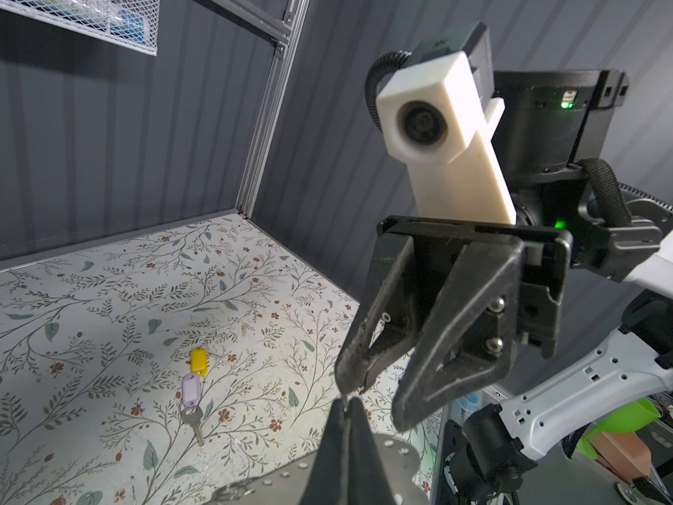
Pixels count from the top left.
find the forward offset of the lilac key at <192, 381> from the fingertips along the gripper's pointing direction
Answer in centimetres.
roughly 22.9 cm
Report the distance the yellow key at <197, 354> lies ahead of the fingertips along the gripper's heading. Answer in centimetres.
roughly 26.9 cm
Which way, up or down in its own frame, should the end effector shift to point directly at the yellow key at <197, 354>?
down
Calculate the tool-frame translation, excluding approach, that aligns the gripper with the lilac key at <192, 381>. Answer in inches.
left 8.8 in, down 10.2 in
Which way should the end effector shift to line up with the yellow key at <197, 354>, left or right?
left
